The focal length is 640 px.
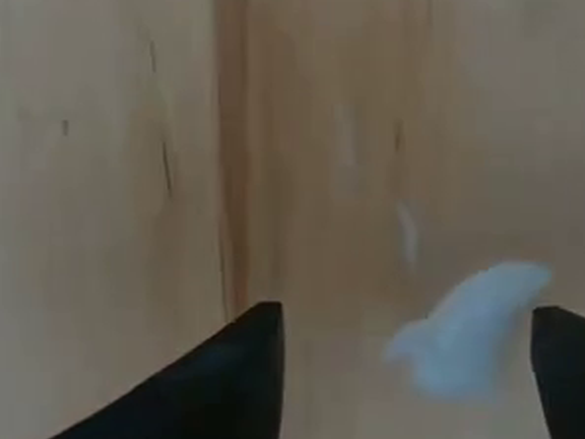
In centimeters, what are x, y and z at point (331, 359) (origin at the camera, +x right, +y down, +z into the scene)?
(0.8, 2.8, 12.6)

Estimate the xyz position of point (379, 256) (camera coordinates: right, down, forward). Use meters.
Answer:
(0.017, 0.007, 0.121)

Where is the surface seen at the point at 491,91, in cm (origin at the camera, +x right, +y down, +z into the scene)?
(3.6, -2.3, 11.3)

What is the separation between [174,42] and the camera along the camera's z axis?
0.381ft

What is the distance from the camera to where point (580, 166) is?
0.114 meters

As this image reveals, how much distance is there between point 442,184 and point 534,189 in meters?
0.018

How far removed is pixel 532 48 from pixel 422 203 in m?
0.034

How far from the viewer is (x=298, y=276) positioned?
0.123 meters

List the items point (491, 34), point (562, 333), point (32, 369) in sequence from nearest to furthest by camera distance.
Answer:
1. point (562, 333)
2. point (491, 34)
3. point (32, 369)

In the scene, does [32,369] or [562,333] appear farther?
[32,369]

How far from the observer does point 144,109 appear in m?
0.119

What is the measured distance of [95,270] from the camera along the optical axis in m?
0.126

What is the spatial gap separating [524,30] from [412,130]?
27mm

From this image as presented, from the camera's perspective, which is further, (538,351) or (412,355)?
(412,355)

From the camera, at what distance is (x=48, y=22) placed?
11.7 centimetres

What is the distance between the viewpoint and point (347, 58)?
0.374ft

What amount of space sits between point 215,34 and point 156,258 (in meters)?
0.043

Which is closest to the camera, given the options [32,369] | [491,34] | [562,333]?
[562,333]

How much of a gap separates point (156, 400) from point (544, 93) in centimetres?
8.4

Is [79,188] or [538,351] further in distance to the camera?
[79,188]

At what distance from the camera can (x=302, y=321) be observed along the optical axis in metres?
0.125

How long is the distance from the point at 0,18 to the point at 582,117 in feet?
0.345

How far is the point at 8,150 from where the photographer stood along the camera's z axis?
123mm
